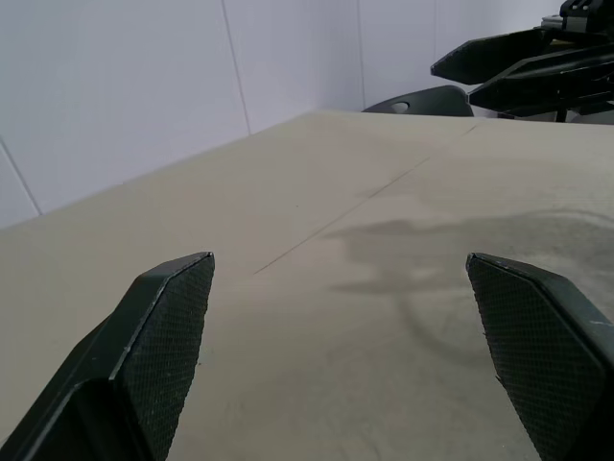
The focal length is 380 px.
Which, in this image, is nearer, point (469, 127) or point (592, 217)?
point (592, 217)

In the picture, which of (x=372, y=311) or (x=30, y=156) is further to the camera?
(x=30, y=156)

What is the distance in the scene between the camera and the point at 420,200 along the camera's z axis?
0.392 meters

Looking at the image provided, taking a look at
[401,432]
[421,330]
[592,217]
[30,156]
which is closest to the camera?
[401,432]

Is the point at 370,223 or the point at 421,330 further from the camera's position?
the point at 370,223

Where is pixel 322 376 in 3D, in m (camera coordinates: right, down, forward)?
(0.009, 0.083, 0.215)

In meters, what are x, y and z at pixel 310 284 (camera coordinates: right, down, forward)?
(0.002, 0.041, 0.292)

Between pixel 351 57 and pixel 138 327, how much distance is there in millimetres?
938

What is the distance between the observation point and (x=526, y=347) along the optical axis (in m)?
0.076

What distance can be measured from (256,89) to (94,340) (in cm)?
74.2

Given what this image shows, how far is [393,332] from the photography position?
9.22 inches

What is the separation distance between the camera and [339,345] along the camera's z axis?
23.3 cm

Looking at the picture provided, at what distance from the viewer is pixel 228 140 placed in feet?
2.369

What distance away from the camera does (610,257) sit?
266mm

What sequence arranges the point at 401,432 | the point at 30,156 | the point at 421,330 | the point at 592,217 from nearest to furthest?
the point at 401,432
the point at 421,330
the point at 592,217
the point at 30,156

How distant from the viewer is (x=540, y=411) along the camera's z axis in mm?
72

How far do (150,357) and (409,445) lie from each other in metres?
0.152

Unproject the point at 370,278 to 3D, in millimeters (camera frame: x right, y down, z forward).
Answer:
(48, 35, 287)

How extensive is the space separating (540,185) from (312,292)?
269 mm

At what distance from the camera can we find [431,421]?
0.182m

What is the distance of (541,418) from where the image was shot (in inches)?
2.82

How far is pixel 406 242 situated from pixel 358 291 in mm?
77
